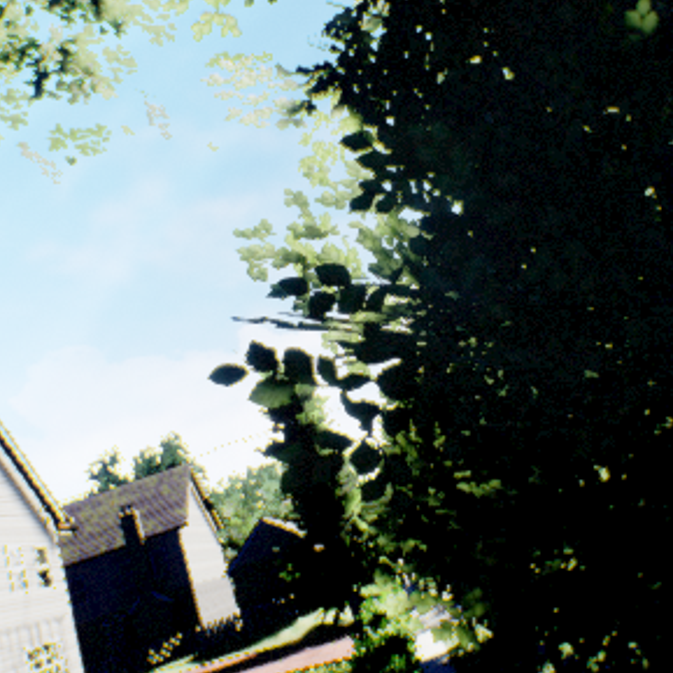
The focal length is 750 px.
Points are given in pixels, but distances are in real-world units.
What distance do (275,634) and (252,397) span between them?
41533mm

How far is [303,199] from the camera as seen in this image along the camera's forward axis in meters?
3.86

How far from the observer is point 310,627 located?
40.5 metres

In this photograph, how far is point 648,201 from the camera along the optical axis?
2.90 meters

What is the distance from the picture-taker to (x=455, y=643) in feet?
76.8

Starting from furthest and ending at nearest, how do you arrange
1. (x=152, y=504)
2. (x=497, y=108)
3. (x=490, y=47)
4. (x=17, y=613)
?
(x=152, y=504) → (x=17, y=613) → (x=490, y=47) → (x=497, y=108)

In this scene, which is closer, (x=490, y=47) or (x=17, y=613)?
(x=490, y=47)

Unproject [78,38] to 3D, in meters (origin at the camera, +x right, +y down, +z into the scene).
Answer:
(-3.02, -3.55, 8.78)

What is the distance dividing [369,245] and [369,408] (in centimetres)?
148

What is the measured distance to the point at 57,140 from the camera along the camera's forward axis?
42.2ft

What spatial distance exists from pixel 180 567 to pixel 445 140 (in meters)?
46.8

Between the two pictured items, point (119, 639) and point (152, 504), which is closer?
point (119, 639)

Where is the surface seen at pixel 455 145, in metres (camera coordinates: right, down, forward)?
(0.44, -0.70, 2.66)

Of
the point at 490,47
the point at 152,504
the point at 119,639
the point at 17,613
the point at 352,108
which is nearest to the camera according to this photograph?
the point at 490,47

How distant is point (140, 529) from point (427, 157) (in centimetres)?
4704

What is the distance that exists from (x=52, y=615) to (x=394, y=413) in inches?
1106

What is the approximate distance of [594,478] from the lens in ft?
8.66

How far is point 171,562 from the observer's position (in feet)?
151

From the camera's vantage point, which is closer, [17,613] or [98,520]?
[17,613]

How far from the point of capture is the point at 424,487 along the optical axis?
10.3 ft

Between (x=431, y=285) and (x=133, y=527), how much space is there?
4689 cm

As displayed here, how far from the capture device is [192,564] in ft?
154

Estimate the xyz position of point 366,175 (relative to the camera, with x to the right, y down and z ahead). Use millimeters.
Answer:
(174, -877, 3956)
